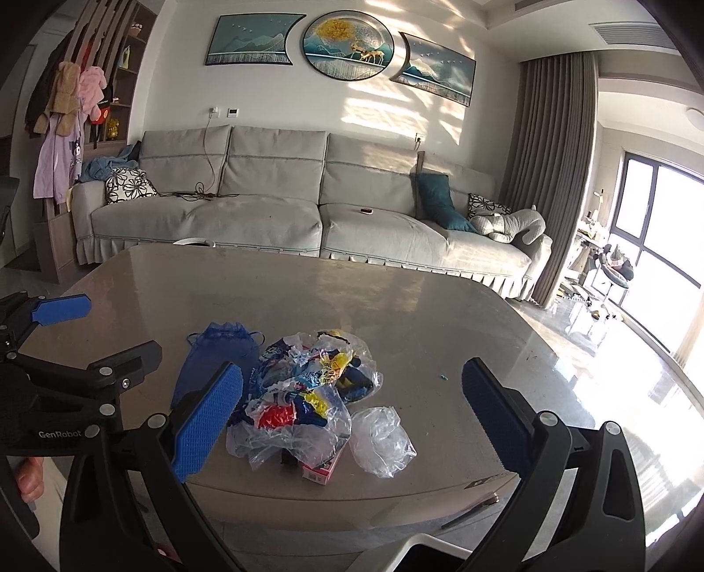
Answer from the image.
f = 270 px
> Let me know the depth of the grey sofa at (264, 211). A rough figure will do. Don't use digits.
one hundred thirty-four centimetres
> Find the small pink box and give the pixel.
(319, 473)
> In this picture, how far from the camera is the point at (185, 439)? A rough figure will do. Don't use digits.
six centimetres
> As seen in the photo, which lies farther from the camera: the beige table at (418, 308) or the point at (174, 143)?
the point at (174, 143)
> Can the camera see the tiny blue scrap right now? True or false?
true
